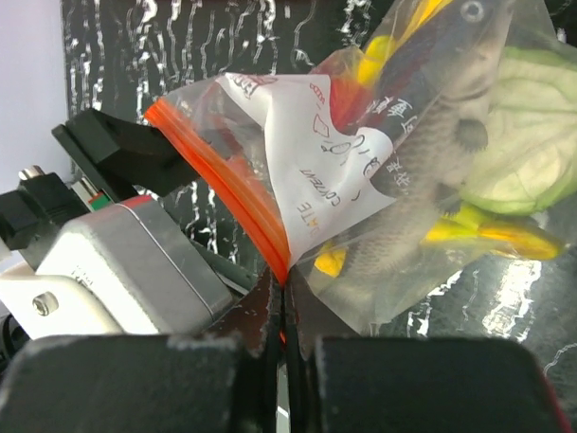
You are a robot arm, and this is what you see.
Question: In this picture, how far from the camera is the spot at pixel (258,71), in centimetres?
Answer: 39.1 centimetres

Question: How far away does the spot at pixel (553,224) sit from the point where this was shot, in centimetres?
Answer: 25.0 centimetres

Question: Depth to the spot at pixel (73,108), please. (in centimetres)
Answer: 63.9 centimetres

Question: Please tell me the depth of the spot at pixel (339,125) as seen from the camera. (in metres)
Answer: 0.162 metres

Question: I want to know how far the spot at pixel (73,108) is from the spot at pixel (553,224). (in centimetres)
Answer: 70.4 centimetres

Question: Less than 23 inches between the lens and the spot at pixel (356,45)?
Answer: yes

